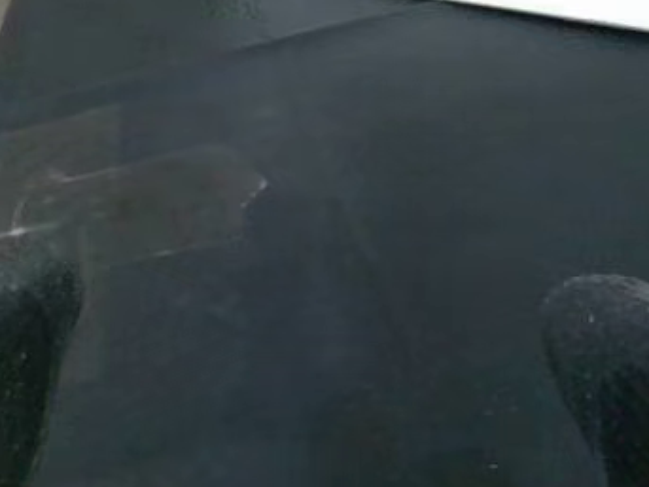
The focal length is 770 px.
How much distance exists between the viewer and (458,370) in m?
0.201

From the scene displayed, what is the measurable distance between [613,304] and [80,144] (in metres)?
0.257

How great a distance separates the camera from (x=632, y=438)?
8.9cm

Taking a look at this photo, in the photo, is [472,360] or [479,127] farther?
[479,127]

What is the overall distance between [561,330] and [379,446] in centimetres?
9.4

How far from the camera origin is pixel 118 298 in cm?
23.7

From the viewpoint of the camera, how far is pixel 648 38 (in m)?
0.294

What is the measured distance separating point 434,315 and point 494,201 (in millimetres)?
49

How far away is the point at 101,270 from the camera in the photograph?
0.818ft

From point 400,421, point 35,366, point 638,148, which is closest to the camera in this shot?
point 35,366

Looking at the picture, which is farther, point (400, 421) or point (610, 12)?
point (610, 12)

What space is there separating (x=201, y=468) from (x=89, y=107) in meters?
0.195

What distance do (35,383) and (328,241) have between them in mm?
165

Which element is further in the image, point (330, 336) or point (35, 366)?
point (330, 336)

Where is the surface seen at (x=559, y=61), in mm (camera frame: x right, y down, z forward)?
(87, -68, 294)

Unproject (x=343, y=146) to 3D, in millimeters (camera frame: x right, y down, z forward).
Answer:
(7, -35, 280)

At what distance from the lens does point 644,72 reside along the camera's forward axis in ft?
0.916

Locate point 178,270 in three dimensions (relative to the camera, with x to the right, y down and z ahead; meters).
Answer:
(-0.045, 0.008, 0.243)

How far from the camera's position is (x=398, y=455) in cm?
18.5

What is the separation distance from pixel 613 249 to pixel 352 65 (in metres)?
0.140

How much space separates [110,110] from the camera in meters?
0.326

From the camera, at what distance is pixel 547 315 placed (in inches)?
4.22

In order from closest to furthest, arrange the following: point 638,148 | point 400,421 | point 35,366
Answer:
point 35,366
point 400,421
point 638,148
